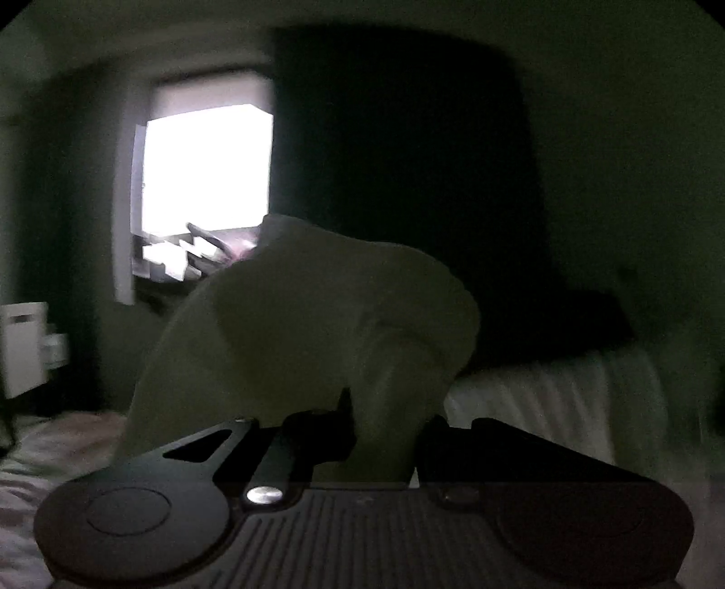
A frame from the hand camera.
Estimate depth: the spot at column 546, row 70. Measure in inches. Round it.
44 in
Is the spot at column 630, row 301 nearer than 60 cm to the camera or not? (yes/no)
no
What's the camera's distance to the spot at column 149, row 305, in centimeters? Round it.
149 cm
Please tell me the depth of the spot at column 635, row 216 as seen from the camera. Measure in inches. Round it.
36 in
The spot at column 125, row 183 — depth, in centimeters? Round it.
144 cm
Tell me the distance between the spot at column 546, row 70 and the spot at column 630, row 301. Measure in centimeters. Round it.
114 cm
